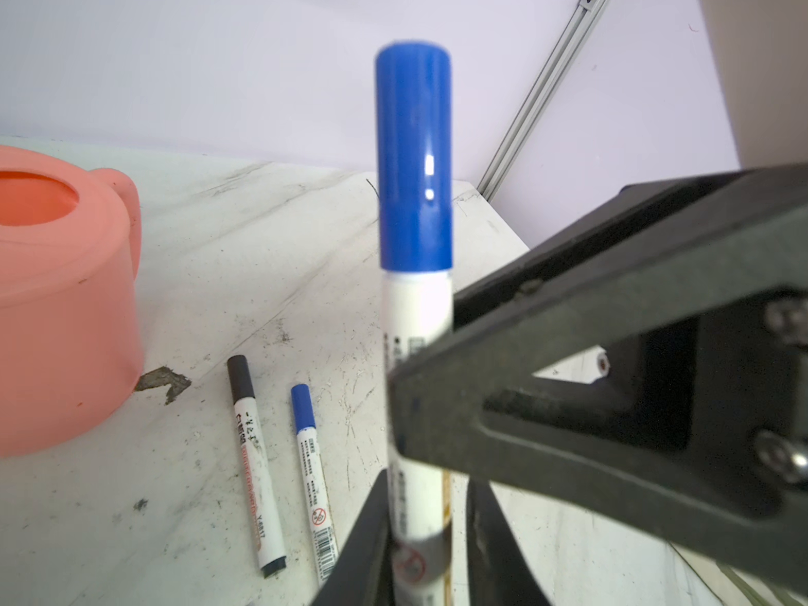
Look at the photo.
gripper translation to the white pen at (267, 532):
9.7 cm left; 12.1 cm down; 6.3 cm forward.
Cam-frame fingertip up/down to face the blue cap at (411, 64):
Up.
